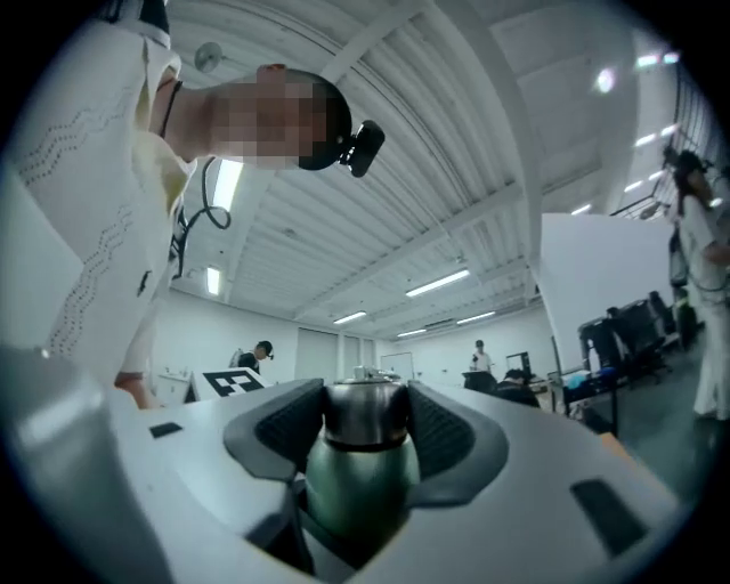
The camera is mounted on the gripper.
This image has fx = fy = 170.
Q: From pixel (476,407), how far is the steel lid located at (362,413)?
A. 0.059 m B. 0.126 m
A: A
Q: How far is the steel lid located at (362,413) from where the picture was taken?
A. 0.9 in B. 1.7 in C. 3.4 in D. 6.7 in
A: C
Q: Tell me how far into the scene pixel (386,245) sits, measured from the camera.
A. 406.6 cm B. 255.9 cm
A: B
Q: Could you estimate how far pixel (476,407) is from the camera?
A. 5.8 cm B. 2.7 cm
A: A
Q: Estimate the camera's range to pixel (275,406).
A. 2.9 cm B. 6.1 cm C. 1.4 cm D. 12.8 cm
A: B
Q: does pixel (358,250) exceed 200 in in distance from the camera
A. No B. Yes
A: A
